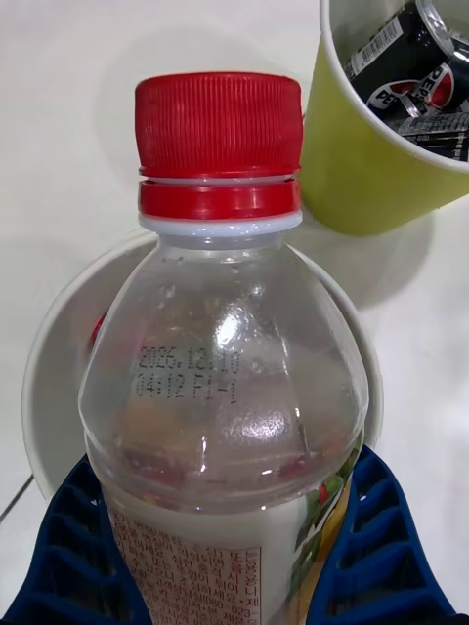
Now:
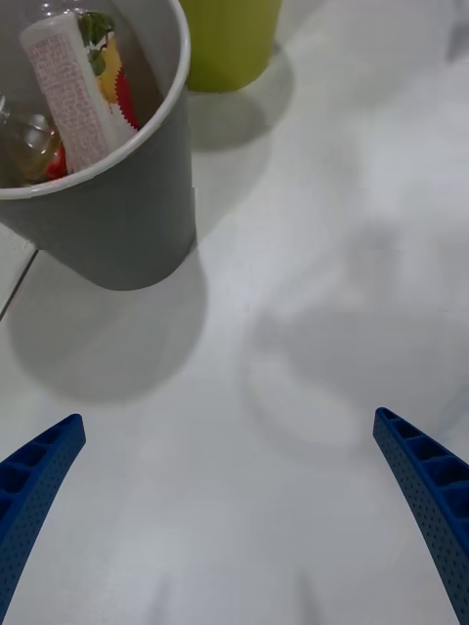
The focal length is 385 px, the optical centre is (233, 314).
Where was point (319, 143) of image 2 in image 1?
[431, 334]
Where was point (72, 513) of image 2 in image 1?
out of view
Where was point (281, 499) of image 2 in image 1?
out of view
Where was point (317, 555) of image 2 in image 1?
out of view
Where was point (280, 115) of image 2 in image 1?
[403, 287]
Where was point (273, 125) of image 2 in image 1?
[392, 297]
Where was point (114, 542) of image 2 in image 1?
out of view
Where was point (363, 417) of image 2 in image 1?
out of view
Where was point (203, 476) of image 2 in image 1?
out of view
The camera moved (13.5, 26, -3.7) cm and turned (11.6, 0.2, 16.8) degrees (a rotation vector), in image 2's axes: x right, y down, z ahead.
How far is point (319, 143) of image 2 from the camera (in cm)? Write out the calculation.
In image 1: (431, 334)
Lens distortion: small
Corrected for the turn = (431, 334) rotated by (-11.6, -0.2, -16.8) degrees = (441, 353)
Disparity in y = 353 - 143 = 210 px
Pixels from centre = 353 - 314 = 39 px
Depth = (focal length · move down - pixels from centre · move ahead) / disparity = (385 · 26 - 39 · (-3.7)) / 210 = (10010 - (-144.3)) / 210 = 10154.3 / 210 = 48.4 cm
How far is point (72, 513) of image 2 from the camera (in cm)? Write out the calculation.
In image 1: out of view, so can't triangulate
Depth by eye ≈ 37.4 cm
